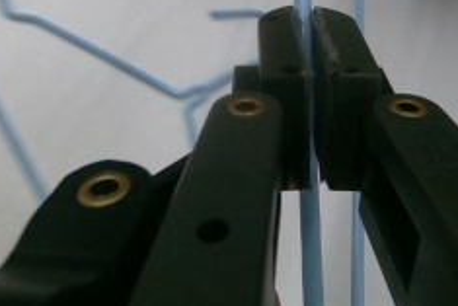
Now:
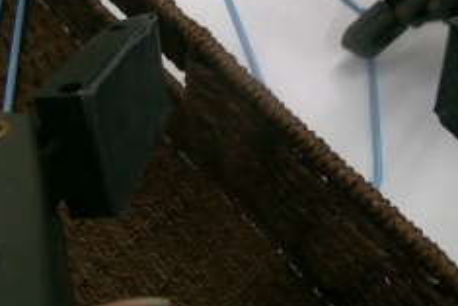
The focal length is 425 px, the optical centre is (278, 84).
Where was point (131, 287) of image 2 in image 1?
out of view
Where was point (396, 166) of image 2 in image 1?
hidden
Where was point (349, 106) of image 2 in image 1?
hidden
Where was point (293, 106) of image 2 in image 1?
hidden
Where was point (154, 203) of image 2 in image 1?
out of view
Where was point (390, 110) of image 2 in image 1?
hidden
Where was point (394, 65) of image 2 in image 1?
hidden
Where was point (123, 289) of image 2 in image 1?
out of view
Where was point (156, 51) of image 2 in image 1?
on the gripper
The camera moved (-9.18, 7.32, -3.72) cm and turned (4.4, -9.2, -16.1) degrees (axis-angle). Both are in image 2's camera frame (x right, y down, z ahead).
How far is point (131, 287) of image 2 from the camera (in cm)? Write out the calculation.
In image 1: out of view, so can't triangulate
Depth by eye ≈ 20.4 cm
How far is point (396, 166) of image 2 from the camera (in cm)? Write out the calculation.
In image 1: hidden, so can't triangulate
Depth by eye ≈ 26.6 cm
